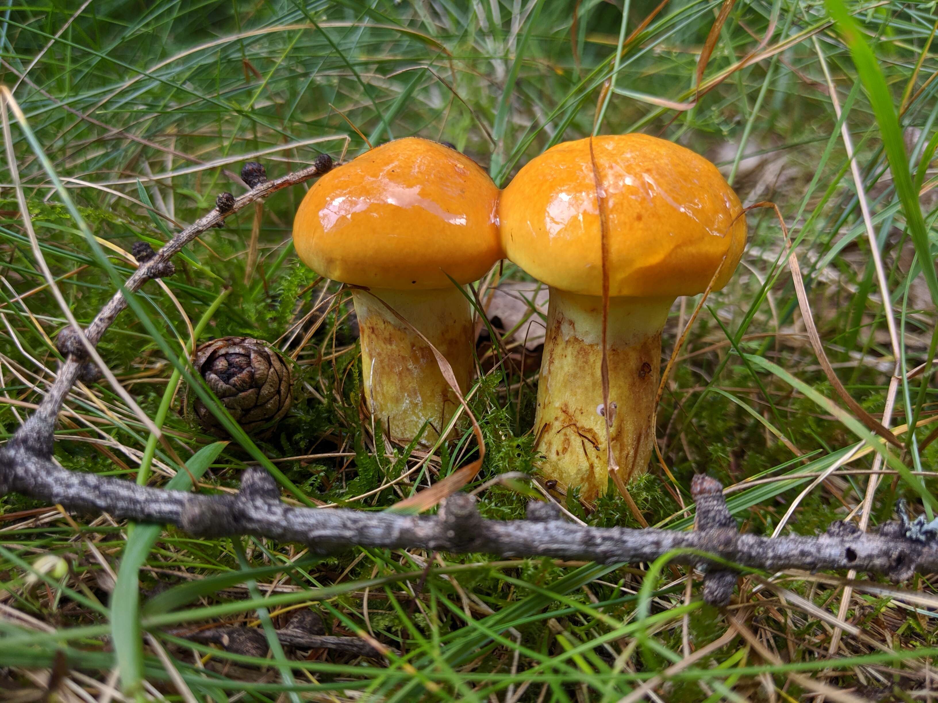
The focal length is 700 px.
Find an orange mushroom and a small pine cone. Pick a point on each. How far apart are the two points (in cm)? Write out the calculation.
Orange mushroom: pixel (643, 283), depth ≈ 14.1 cm
Small pine cone: pixel (244, 382), depth ≈ 17.5 cm
Difference in the image plane ≈ 9.4 cm
Depth difference = 17.5 - 14.1 = 3.4 cm
Total distance = √(difference in the image plane² + depth difference²) = √(9.4² + 3.4²) = 10.0 cm
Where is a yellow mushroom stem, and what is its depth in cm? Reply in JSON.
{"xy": [583, 389], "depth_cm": 16.8}
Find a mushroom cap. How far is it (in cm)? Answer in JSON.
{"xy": [638, 211], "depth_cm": 13.8}
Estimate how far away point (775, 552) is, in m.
0.12
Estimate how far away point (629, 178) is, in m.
0.14
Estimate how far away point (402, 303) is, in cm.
17.5
